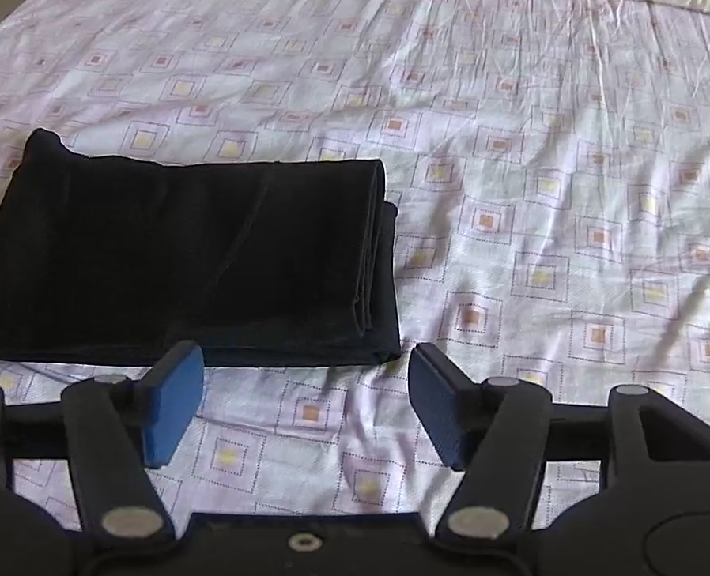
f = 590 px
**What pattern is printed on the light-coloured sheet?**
The sheet is printed with small squares set inside larger square outlines.

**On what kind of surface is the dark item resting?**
It is resting on a wrinkled, light-coloured patterned fabric sheet, which appears to cover a bed.

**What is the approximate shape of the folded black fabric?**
Roughly rectangular

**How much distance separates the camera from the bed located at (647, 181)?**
17.4 inches

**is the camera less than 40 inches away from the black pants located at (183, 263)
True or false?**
true

